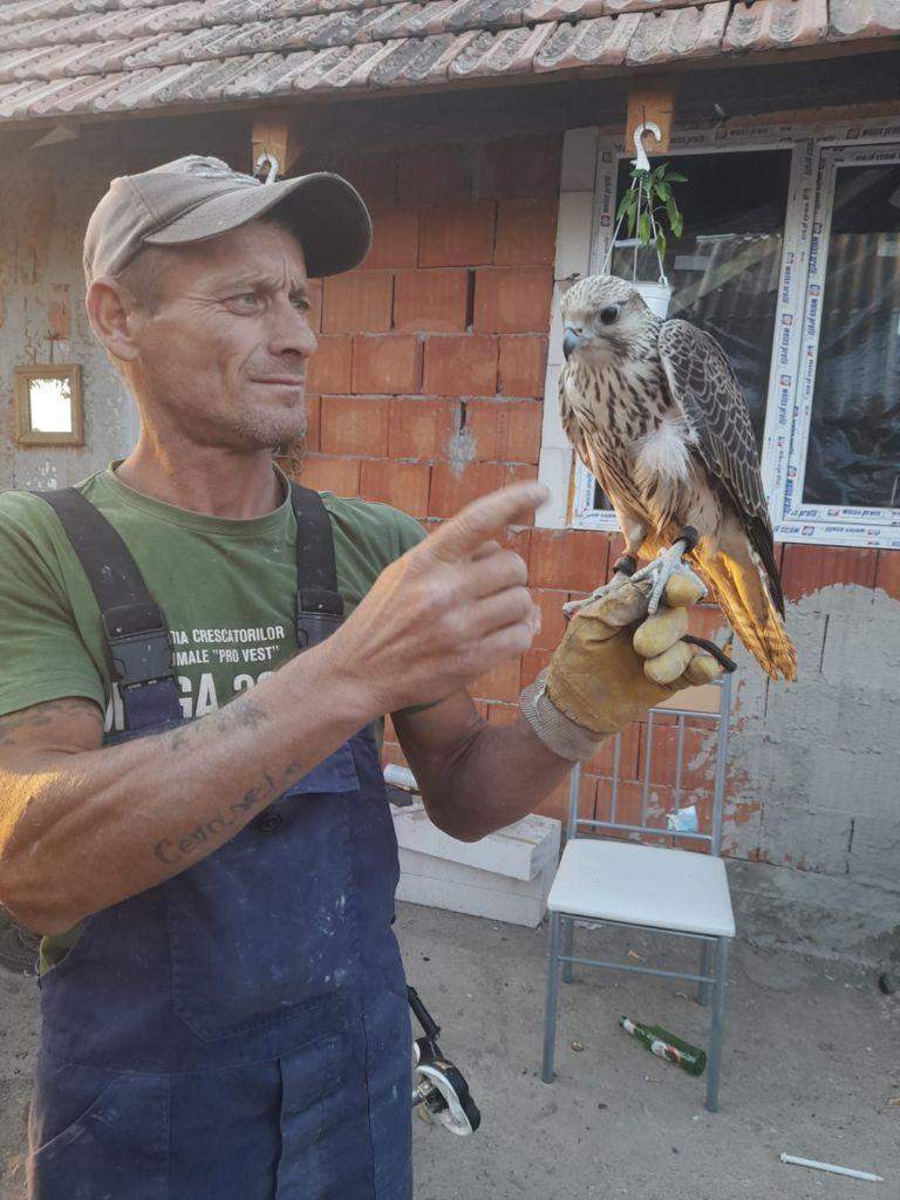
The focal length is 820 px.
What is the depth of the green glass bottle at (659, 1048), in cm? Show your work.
Edges: (619, 1020), (705, 1067)
Actual span ~ 39.1 cm
Span in pixels = sqrt((705 - 619)**2 + (1067 - 1020)**2) = 98 px
Depth = focal length * actual span / span in pixels = 820 * 39.1 / 98 = 327.2 cm
